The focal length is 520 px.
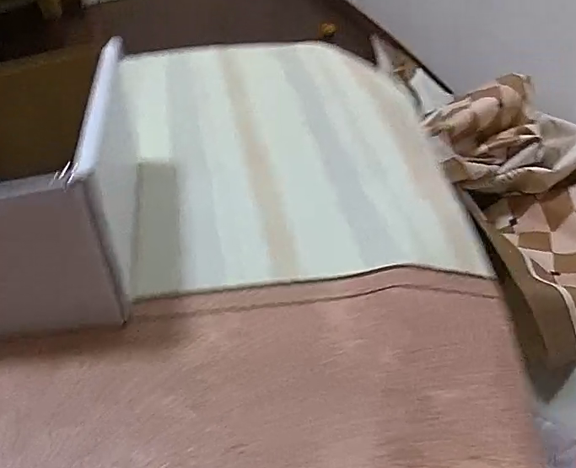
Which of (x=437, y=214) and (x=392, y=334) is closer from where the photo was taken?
(x=392, y=334)

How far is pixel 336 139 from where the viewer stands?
294 mm

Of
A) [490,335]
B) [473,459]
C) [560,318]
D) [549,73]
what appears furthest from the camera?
[549,73]

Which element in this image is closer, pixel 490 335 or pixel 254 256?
pixel 490 335

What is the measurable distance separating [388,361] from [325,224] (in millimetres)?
77

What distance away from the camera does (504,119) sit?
25.82 inches

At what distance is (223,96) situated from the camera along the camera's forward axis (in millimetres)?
330

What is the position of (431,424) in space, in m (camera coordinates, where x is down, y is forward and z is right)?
(0.062, 0.167, 0.051)

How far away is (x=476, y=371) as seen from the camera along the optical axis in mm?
186

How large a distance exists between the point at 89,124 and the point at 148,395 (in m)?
0.098

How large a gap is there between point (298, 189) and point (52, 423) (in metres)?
0.159

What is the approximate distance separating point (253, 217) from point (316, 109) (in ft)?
0.356

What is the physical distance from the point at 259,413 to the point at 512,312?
54.9cm

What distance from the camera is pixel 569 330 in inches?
20.10

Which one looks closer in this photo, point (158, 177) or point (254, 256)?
point (254, 256)

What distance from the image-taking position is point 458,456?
0.519 feet

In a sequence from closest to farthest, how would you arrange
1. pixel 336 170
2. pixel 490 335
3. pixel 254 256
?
pixel 490 335, pixel 254 256, pixel 336 170

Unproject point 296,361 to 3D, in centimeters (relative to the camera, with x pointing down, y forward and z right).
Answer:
(4.5, 18.3, 0.3)

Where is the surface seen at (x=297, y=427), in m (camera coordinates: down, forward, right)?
(0.063, 0.164, 0.004)

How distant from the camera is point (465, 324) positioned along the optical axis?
20.3 centimetres

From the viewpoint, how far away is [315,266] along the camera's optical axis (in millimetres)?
220

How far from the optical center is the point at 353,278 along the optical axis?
21.6 cm

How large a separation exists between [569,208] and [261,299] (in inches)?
22.68
